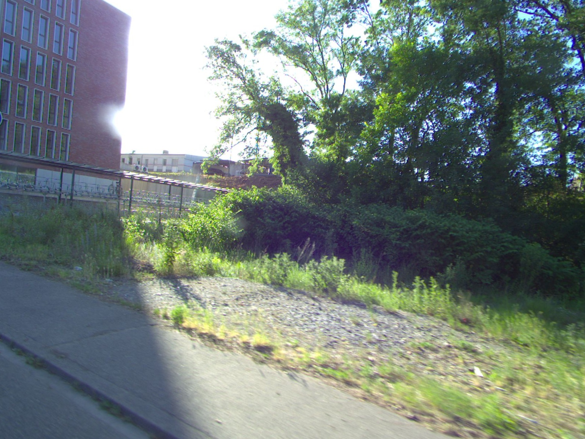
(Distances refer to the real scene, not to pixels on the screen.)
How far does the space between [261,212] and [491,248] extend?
1168 centimetres

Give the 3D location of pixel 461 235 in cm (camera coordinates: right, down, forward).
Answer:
(695, 63, 1515)

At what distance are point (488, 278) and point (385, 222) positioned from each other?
4824 millimetres

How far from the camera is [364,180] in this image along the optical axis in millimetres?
24198

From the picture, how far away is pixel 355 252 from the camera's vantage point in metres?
19.8

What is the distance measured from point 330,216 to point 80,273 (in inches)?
581

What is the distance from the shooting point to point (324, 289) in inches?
355

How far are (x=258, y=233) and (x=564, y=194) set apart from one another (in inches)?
783

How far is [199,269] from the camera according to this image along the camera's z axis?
10317 mm

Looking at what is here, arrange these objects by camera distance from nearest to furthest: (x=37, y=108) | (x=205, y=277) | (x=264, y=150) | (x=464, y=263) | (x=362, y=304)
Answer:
(x=362, y=304)
(x=205, y=277)
(x=464, y=263)
(x=264, y=150)
(x=37, y=108)

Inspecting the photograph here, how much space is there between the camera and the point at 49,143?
4004 centimetres

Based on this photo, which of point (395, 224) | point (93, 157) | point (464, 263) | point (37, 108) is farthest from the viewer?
point (93, 157)

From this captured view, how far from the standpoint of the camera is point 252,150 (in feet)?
95.0

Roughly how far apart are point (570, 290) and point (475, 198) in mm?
5882

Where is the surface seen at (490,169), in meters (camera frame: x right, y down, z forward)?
(11.34, -2.72, 21.35)

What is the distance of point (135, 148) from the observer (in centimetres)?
6774

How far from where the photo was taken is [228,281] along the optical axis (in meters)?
8.86

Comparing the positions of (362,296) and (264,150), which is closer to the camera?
(362,296)

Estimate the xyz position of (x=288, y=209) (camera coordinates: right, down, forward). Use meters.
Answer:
(-0.27, -0.52, 20.44)

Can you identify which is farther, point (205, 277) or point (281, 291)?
point (205, 277)

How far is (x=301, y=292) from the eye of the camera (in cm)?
857

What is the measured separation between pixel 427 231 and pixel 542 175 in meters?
9.90

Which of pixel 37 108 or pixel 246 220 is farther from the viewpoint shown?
pixel 37 108
